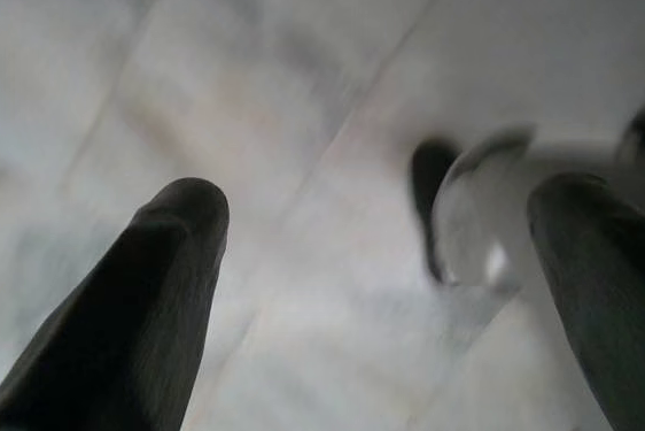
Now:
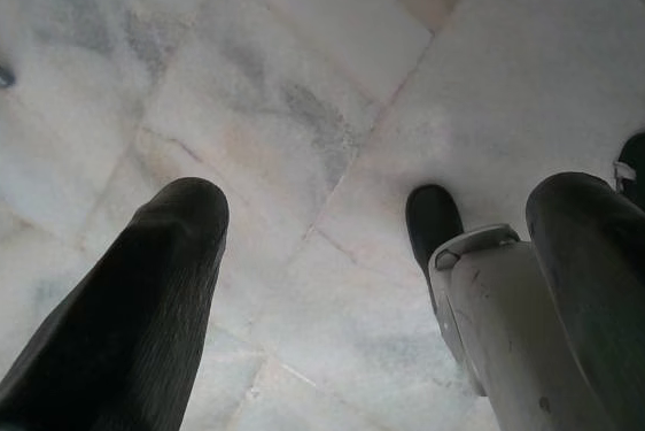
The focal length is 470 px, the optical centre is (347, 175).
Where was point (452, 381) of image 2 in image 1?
[445, 331]
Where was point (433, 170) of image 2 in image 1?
[435, 125]
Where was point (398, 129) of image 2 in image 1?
[402, 79]
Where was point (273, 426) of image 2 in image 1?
[267, 374]
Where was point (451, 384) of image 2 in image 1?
[444, 335]
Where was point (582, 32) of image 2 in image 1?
out of view
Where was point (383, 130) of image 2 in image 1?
[386, 80]
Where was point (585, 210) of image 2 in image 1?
on the gripper
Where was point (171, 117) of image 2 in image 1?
[159, 60]
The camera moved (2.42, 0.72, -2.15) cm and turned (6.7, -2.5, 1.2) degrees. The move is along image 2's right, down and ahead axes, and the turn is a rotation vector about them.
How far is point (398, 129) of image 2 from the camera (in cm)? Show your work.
Same point in image 1: (402, 79)
Lens distortion: small
Corrected for the turn = (402, 79) rotated by (-6.7, 2.5, -1.2) degrees = (420, 133)
Disparity in x = 420 - 398 = 22 px
Pixels from centre = 420 - 347 = 73 px
Depth = (focal length * move right - pixels from centre * move ahead) / disparity = (470 * 2.42 - 73 * (-2.15)) / 22 = (1137.4 - (-156.95)) / 22 = 1294.35 / 22 = 58.8 cm
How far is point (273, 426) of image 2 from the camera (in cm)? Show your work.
Same point in image 1: (267, 374)
Lens distortion: small
Corrected for the turn = (267, 374) rotated by (-6.7, 2.5, -1.2) degrees = (289, 442)
Disparity in x = 289 - 273 = 16 px
Pixels from centre = 289 - 347 = -58 px
Depth = (focal length * move right - pixels from centre * move ahead) / disparity = (470 * 2.42 - (-58) * (-2.15)) / 16 = (1137.4 - 124.7) / 16 = 1012.7 / 16 = 63.3 cm
